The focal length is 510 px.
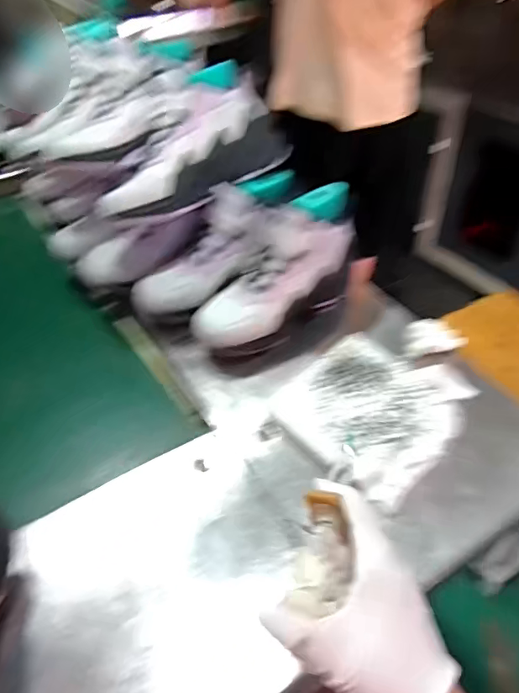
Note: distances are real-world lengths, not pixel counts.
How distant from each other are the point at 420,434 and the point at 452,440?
3.2 cm

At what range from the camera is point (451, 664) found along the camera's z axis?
0.964 feet

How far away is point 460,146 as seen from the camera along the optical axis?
1.76m

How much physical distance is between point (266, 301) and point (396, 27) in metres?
0.78

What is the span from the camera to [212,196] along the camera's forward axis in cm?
61.2

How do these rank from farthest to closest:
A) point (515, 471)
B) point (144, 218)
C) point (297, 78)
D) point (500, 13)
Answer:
point (500, 13)
point (297, 78)
point (144, 218)
point (515, 471)

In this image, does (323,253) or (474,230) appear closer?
(323,253)

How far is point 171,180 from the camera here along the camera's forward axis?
610mm

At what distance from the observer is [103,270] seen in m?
0.68

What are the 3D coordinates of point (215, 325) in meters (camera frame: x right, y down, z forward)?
(-0.051, -0.024, 0.585)

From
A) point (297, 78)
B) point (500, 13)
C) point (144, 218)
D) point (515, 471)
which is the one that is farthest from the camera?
point (500, 13)

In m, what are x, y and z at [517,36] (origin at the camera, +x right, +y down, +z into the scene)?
(0.782, -0.937, 1.531)

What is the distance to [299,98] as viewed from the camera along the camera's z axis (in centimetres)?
108.9

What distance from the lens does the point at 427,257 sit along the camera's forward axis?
1.96 metres

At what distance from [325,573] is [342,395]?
0.818 feet

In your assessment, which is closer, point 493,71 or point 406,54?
point 406,54

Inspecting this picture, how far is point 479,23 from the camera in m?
1.58

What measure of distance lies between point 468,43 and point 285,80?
0.90 meters

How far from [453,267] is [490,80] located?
2.038ft

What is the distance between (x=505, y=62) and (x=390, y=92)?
2.473 ft

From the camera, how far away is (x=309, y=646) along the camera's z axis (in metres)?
0.28

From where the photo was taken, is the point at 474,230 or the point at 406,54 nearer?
the point at 406,54

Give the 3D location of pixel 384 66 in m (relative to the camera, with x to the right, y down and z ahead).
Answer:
(0.261, -0.584, 1.057)
